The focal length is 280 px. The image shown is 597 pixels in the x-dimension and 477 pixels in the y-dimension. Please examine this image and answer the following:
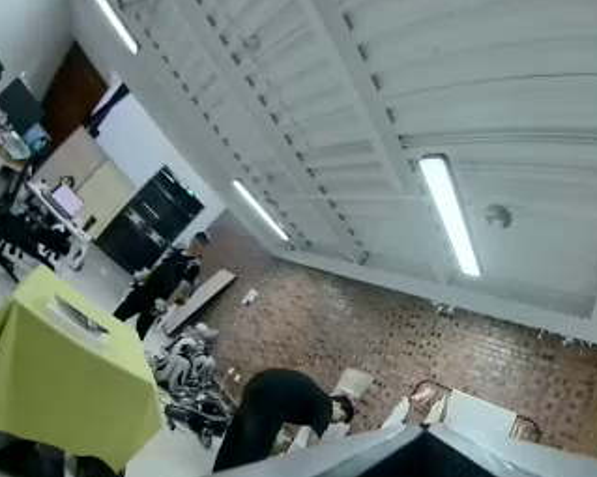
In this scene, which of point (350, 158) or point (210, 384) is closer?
point (350, 158)

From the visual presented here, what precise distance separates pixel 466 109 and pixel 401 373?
97.32 inches

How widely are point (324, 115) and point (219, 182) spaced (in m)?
2.914

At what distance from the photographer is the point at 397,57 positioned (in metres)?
1.734

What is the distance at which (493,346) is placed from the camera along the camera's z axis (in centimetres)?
206.1

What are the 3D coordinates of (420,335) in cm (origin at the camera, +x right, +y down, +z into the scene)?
(124.1, 103.9, 270.0)

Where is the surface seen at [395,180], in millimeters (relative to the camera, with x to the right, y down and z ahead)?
(793, -516, 2336)

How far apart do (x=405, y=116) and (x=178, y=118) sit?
12.261ft

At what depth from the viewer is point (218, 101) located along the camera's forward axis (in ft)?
12.662

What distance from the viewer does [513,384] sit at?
1.702 metres

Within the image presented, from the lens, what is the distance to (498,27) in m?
1.127

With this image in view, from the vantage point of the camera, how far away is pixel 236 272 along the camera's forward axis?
659.1cm

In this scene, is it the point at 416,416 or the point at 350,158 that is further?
the point at 350,158

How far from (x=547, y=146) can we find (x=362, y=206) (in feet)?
7.285

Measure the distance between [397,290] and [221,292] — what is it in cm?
417.3

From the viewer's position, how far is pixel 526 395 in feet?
5.124

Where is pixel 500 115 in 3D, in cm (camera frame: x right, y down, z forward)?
(118.4, -85.5, 144.3)

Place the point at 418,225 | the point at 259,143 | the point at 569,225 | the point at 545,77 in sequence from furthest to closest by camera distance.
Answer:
the point at 259,143 → the point at 418,225 → the point at 569,225 → the point at 545,77

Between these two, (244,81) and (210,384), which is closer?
(244,81)

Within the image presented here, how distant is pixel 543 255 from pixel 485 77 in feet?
5.276

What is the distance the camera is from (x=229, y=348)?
4.808 meters

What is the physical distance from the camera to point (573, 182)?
127.9 centimetres

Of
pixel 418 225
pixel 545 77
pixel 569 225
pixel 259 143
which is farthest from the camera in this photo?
pixel 259 143
